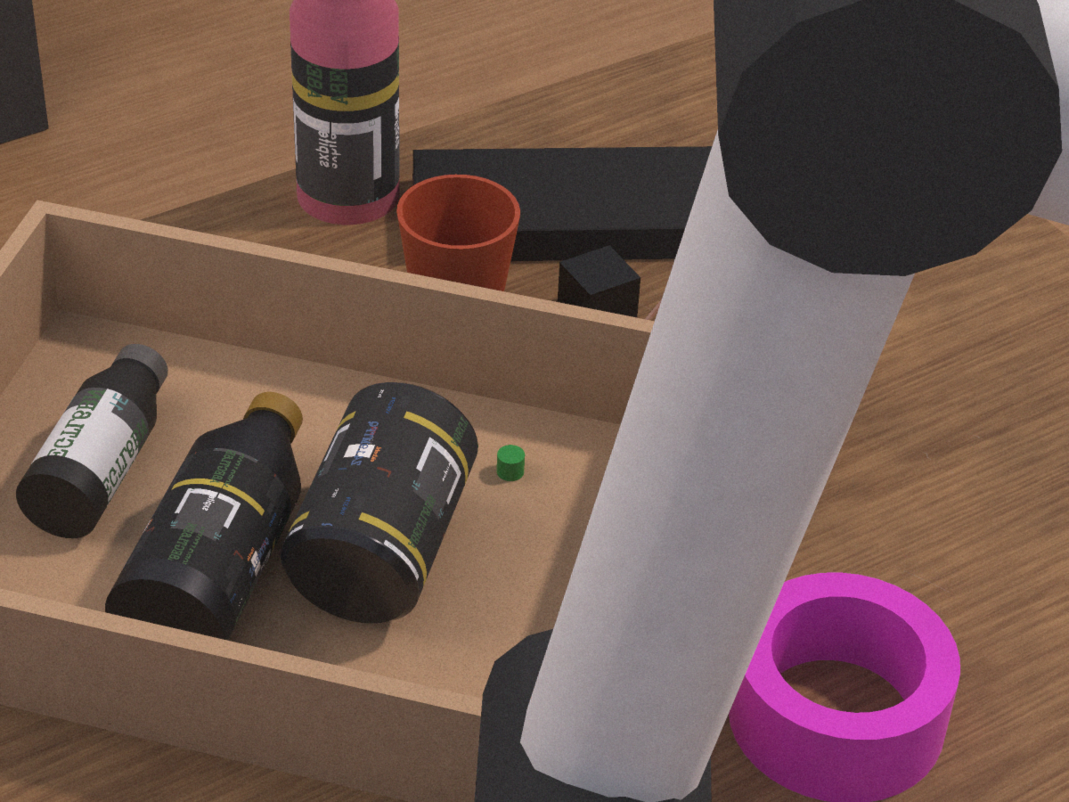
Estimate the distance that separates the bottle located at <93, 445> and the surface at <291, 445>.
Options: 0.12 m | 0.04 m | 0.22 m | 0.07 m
0.12 m
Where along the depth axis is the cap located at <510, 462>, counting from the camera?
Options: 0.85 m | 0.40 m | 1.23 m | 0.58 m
1.23 m
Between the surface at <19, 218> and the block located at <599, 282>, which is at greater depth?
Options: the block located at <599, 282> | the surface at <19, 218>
the surface at <19, 218>
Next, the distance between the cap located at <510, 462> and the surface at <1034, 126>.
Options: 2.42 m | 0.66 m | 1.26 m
0.66 m
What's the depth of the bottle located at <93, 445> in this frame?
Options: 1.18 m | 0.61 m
1.18 m
